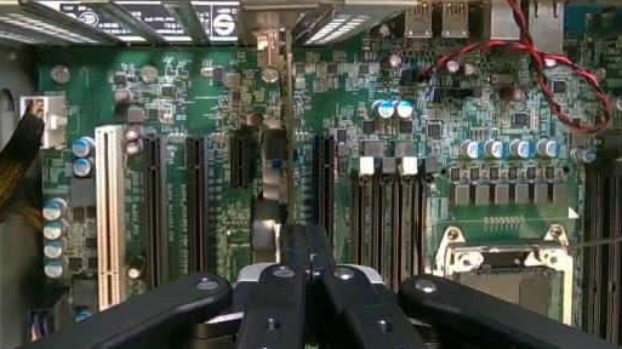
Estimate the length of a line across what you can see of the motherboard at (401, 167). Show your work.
Real size ≈ 28.3 cm
Edges: (43, 167), (605, 167)
Size in the image = 605 - 43 = 562 px
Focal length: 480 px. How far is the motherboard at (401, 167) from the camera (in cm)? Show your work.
Distance from the camera = focal length × real size / size in the image = 480 × 28.3 / 562 = 24.2 cm
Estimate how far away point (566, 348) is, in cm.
8.1
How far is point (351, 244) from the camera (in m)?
0.238
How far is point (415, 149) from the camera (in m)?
0.239
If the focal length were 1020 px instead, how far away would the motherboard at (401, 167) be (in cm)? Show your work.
Distance from the camera = focal length × real size / size in the image = 1020 × 28.3 / 562 = 51.4 cm
